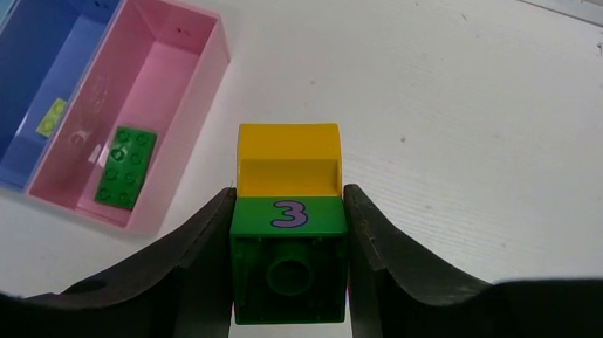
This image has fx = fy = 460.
Using clock directions with 12 straight ahead, is the pink bin at pixel column 155, row 75 nearer 3 o'clock or 9 o'clock for someone behind the camera facing the same way?
=> 9 o'clock
To remove the pink bin at pixel column 155, row 75 from the shot by discarding one half, left or right, which half goes?
=> left
